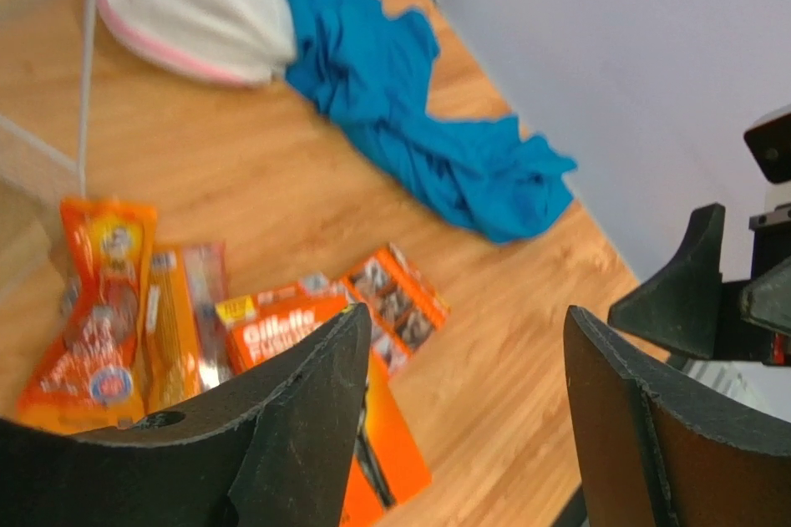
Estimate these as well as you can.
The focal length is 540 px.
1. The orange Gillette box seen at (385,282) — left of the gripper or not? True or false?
True.
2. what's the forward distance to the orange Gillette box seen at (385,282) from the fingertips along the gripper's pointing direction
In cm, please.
23.3 cm.
